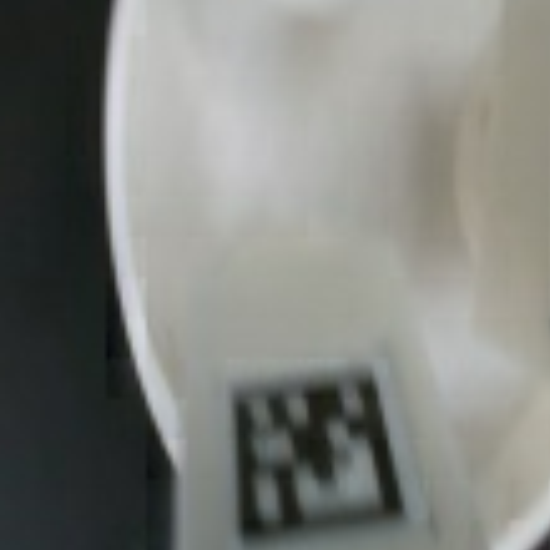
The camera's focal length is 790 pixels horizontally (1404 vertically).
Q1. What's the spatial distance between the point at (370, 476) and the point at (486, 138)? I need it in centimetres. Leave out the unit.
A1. 7.4

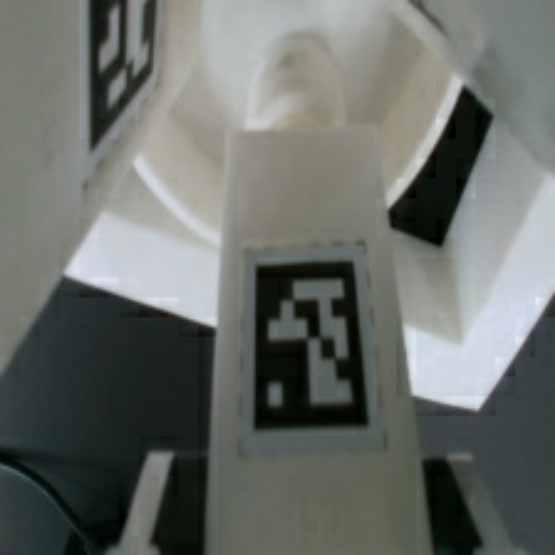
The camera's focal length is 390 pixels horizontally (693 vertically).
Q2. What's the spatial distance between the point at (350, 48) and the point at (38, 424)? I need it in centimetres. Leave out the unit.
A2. 21.0

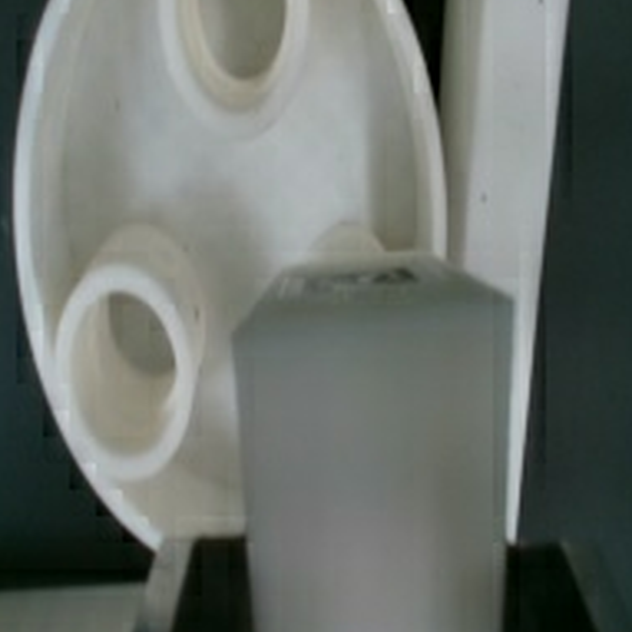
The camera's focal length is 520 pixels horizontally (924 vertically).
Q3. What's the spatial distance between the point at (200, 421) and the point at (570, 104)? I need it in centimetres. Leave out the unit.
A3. 12.4

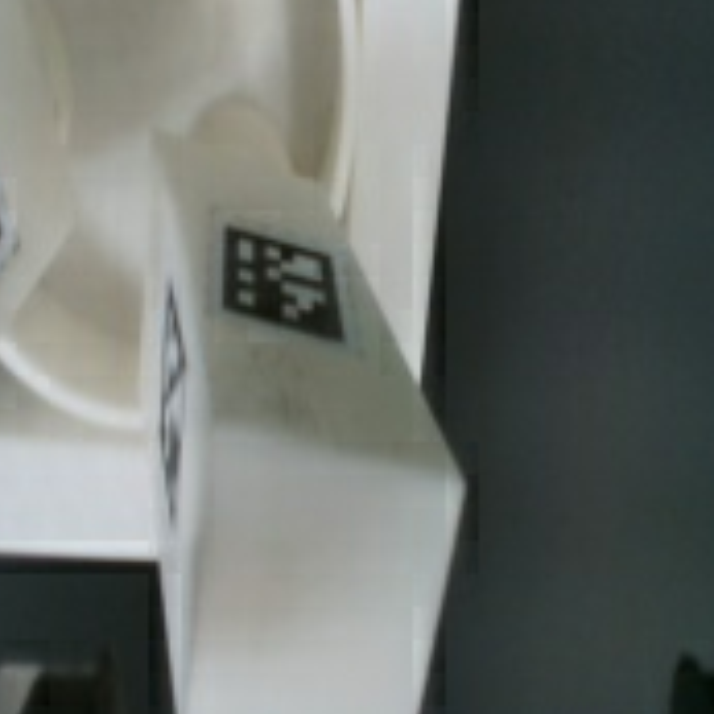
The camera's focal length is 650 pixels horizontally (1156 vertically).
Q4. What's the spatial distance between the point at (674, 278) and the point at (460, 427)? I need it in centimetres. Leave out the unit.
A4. 6.9

